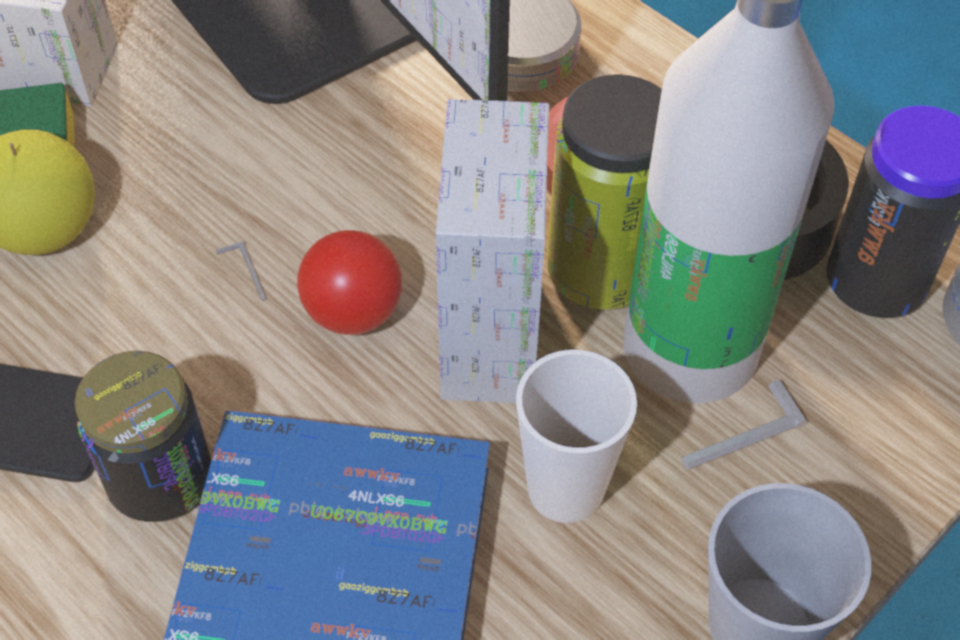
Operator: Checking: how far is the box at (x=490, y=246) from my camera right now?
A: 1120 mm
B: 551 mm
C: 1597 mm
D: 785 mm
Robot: D
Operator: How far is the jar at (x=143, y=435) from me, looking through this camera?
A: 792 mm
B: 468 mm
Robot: A
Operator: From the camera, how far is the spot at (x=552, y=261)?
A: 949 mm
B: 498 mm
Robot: A
